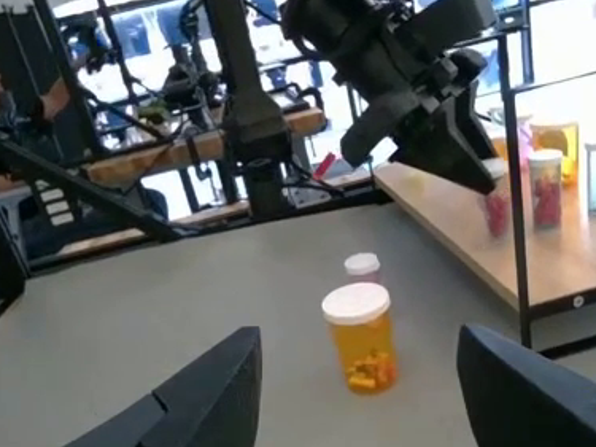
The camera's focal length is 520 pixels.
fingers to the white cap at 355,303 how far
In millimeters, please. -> Looks like 233 millimeters.
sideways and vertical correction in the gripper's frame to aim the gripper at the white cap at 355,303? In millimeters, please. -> It's 14 millimeters right and 86 millimeters down.
